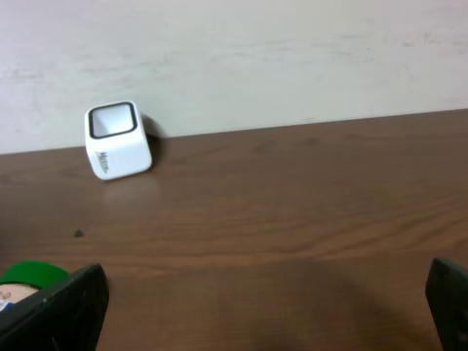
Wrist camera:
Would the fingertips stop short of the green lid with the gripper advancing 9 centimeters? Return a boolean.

True

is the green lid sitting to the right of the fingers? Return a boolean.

False

